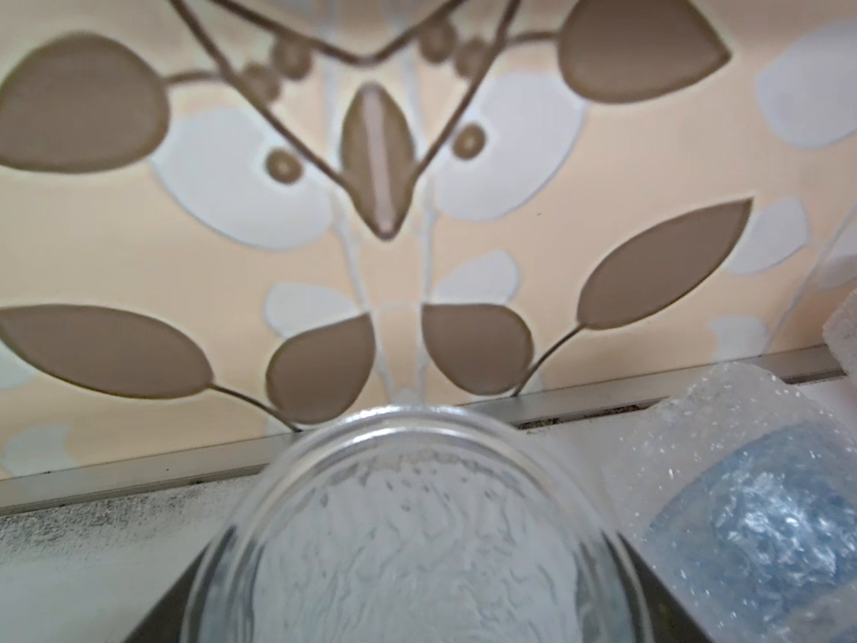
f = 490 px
1. how far is the bubble wrap at column 838, row 599 off the gripper centerline, left or right?
(A) right by 14.2cm
(B) left by 14.2cm
A
2. What's the image-vertical offset of the bubble wrap at column 838, row 599 from the gripper's line in the wrist camera?
(A) up by 7.6cm
(B) down by 7.6cm
B
3. Tell me whether the jaws would still fall short of the bubble wrap at column 838, row 599 once pushed 7cm along their axis.
(A) Yes
(B) No
B
